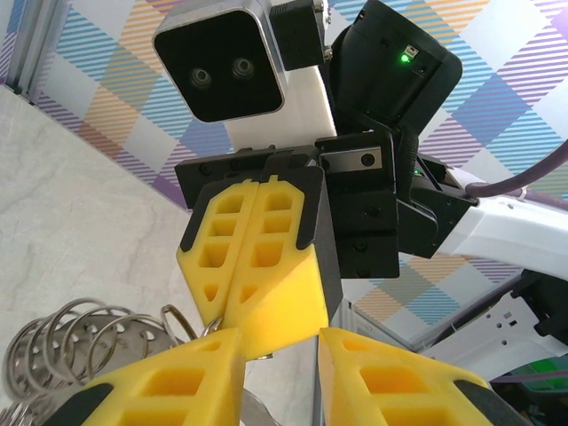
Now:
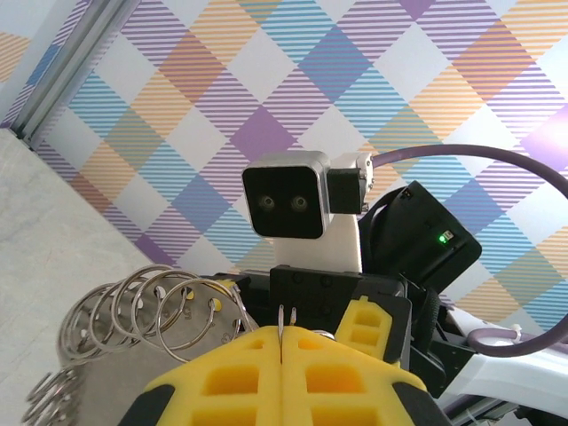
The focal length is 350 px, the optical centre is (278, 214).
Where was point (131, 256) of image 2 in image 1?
[150, 197]
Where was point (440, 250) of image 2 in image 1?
moved
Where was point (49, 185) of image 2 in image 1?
[56, 137]
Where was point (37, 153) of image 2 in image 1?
[39, 107]
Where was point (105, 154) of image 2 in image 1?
[105, 99]
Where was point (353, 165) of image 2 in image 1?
moved
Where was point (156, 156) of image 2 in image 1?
[156, 94]
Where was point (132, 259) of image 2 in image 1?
[151, 201]
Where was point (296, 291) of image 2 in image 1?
moved
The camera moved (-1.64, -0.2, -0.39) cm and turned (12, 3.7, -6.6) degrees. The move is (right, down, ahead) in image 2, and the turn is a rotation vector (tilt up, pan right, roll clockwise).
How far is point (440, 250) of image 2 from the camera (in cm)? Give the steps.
Match in image 1: it moved, so can't triangulate
Depth by eye ≈ 23.5 cm
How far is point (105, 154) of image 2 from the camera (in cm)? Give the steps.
Match in image 1: (105, 99)
Lens distortion: small
Corrected for the turn = (105, 99) rotated by (-12, -3.7, 6.6) degrees = (96, 154)
Disparity in x = 96 − 105 = -9 px, too small to triangulate
Depth by eye ≈ 67.7 cm
